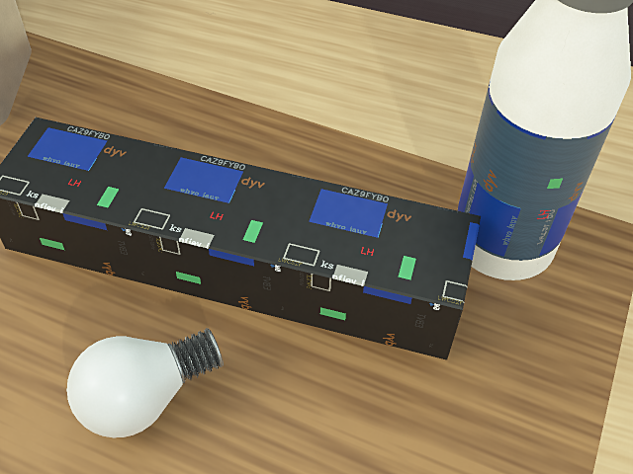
<question>Give the depth of the box at 239,234 relative to the camera.</question>
<answer>roughly 12.3in</answer>
<question>What's the z-distance of the bulb at 135,380 from the camera?</question>
<answer>roughly 10.9in</answer>
<question>Estimate depth: pixel 398,231.</question>
<answer>roughly 12.4in</answer>
<question>how far away is pixel 289,318 from the camera in this shot</question>
<answer>roughly 13.1in</answer>
<question>For this image, determine the depth of pixel 382,251.</question>
<answer>roughly 12.1in</answer>
<question>Give me the range from the camera to pixel 589,356.</question>
<answer>roughly 12.8in</answer>
